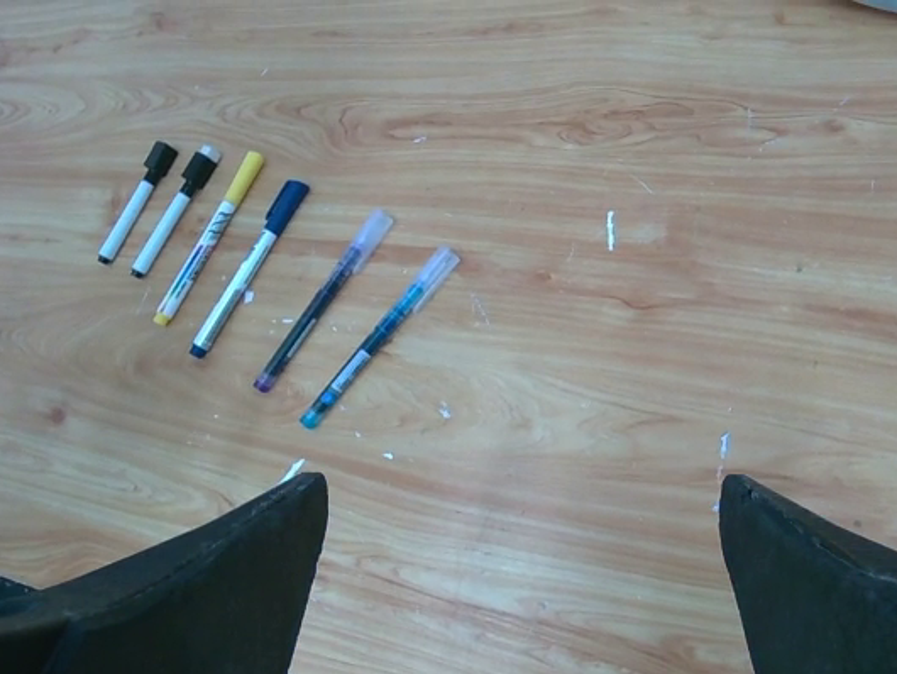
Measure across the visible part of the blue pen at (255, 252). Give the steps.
Real size ≈ 14.0 cm
Endpoints: (192, 355), (300, 181)
Size in the image = √((300 − 192)² + (355 − 181)²) = 205 px
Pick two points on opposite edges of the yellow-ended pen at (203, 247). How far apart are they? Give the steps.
Real size ≈ 14.2 cm
Endpoints: (159, 324), (258, 152)
Size in the image = √((258 − 159)² + (324 − 152)²) = 198 px
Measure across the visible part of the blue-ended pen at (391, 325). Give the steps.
Real size ≈ 14.1 cm
Endpoints: (308, 427), (452, 251)
Size in the image = √((452 − 308)² + (427 − 251)²) = 227 px
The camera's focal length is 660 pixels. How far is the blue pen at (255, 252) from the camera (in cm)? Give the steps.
Distance from the camera = focal length × real size / size in the image = 660 × 14.0 / 205 = 45.1 cm
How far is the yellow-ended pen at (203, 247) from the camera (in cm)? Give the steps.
Distance from the camera = focal length × real size / size in the image = 660 × 14.2 / 198 = 47.3 cm
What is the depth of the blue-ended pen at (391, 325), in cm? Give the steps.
Distance from the camera = focal length × real size / size in the image = 660 × 14.1 / 227 = 41.0 cm
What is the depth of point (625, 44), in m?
0.420
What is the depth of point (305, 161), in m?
0.472
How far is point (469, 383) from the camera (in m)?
0.388
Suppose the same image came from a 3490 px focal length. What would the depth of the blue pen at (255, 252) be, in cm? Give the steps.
Distance from the camera = focal length × real size / size in the image = 3490 × 14.0 / 205 = 238.3 cm
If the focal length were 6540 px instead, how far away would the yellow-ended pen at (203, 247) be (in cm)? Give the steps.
Distance from the camera = focal length × real size / size in the image = 6540 × 14.2 / 198 = 469.0 cm
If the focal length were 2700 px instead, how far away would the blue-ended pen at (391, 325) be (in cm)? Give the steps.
Distance from the camera = focal length × real size / size in the image = 2700 × 14.1 / 227 = 167.7 cm
